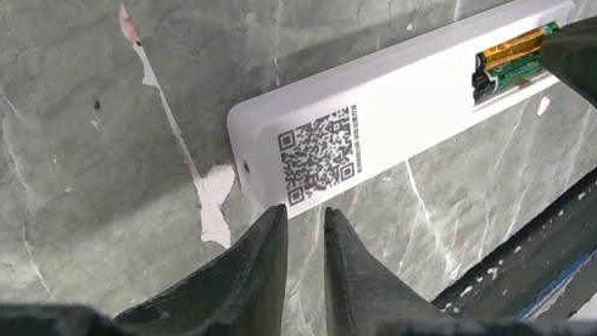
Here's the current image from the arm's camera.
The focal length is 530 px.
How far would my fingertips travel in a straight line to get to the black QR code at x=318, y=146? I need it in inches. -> roughly 0.9 inches
